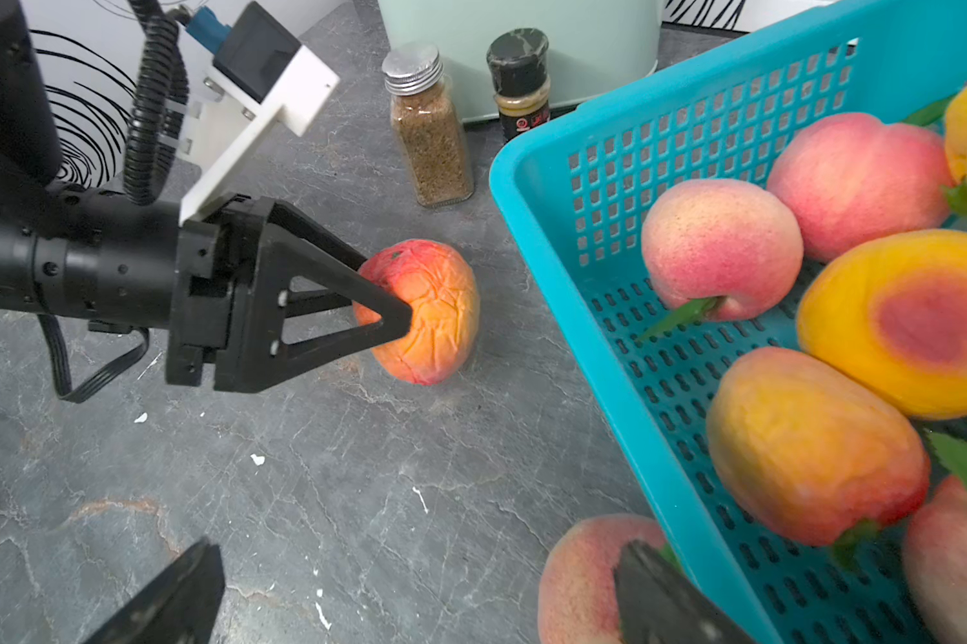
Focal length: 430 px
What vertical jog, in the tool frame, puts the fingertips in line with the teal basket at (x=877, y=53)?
81 mm up
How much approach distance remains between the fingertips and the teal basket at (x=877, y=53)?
205 mm
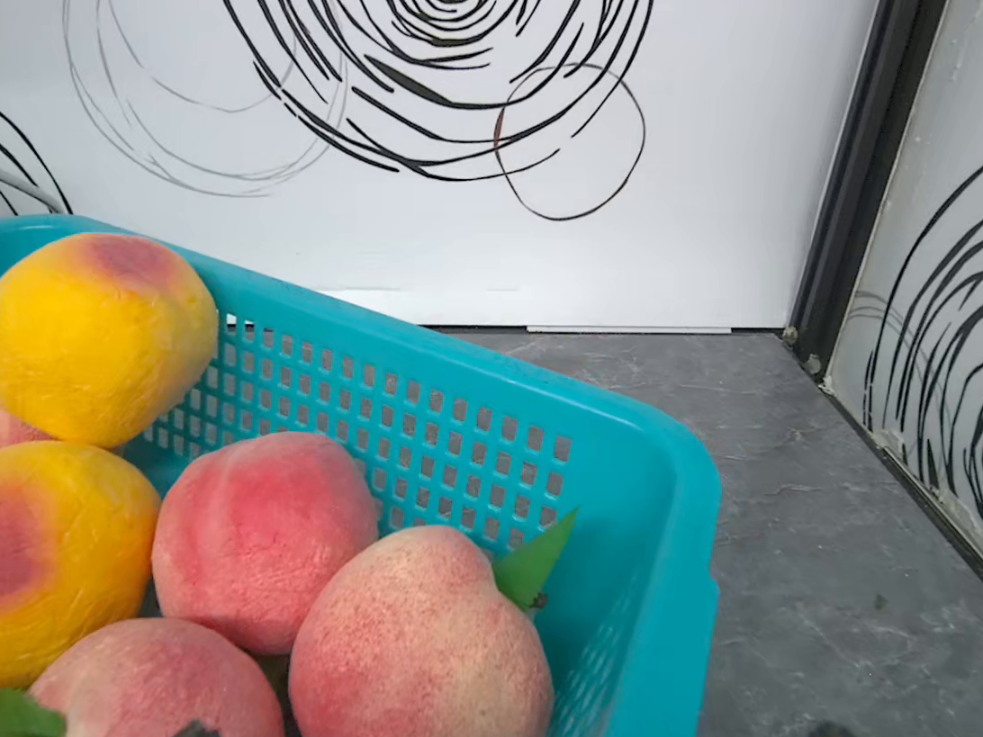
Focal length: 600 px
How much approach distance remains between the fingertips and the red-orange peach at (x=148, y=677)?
40 mm
